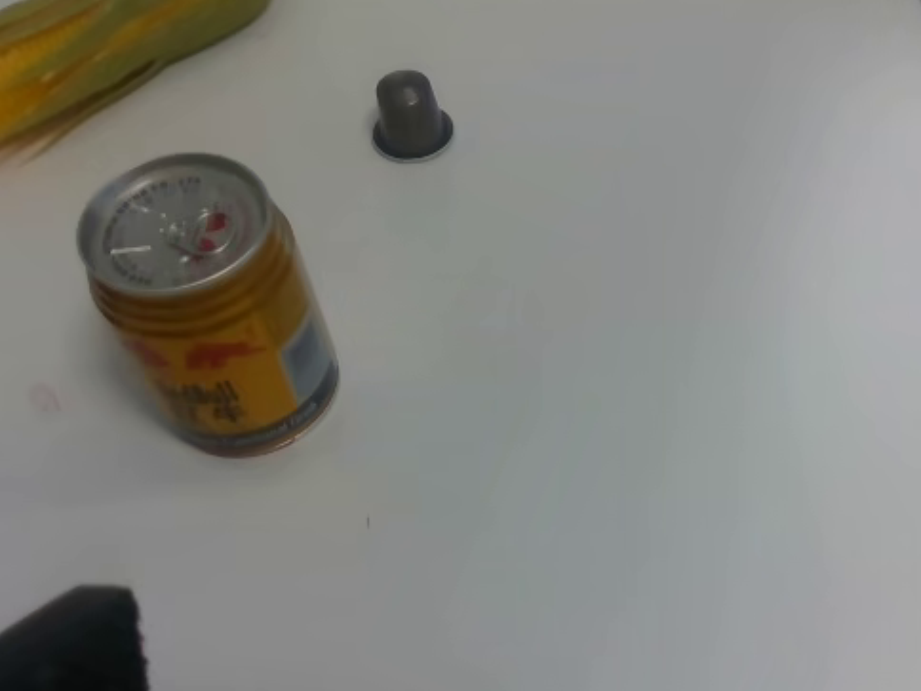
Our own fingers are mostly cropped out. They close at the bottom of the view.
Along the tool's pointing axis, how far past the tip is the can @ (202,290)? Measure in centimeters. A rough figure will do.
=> 24cm.
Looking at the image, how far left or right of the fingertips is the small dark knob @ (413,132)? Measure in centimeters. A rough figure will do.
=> Left by 7cm.
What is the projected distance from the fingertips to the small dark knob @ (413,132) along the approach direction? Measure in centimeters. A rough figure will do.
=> 42cm.
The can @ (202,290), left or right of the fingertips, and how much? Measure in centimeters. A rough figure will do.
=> Left by 12cm.
